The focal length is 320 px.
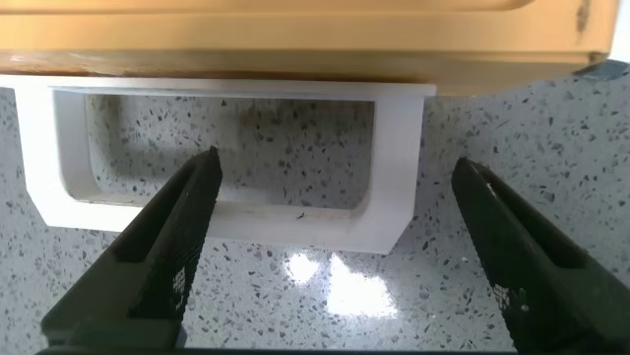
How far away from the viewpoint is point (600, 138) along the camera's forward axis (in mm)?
135

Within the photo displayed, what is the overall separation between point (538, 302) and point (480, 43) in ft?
0.204

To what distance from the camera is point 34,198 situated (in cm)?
12.2

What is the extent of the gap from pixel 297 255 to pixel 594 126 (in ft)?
0.468

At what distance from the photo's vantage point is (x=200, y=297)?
168 millimetres

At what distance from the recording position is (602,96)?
133 mm

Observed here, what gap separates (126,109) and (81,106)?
0.029 m

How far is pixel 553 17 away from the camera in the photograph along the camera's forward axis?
0.062 meters

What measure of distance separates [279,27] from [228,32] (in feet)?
0.037

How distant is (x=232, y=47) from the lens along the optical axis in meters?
0.070

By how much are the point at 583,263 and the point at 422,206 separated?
0.237 ft

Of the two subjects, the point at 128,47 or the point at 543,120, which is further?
the point at 543,120

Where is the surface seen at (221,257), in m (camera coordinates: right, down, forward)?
(-0.046, 0.039, 0.163)

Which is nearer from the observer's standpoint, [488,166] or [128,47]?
[128,47]

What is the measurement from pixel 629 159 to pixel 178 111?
202 mm

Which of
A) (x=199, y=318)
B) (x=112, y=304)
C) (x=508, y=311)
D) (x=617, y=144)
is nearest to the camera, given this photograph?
(x=112, y=304)

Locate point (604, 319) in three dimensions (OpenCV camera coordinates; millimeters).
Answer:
(59, 28, 64)

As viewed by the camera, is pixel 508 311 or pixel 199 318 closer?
pixel 508 311

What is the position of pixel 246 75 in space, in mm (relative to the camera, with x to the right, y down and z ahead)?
(-20, -31, 95)

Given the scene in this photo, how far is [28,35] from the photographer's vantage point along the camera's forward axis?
0.245ft

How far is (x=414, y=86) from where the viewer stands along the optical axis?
9.1 cm

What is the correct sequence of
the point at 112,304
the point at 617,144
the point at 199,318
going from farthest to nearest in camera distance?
the point at 199,318 > the point at 617,144 > the point at 112,304

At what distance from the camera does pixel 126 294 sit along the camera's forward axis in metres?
0.067
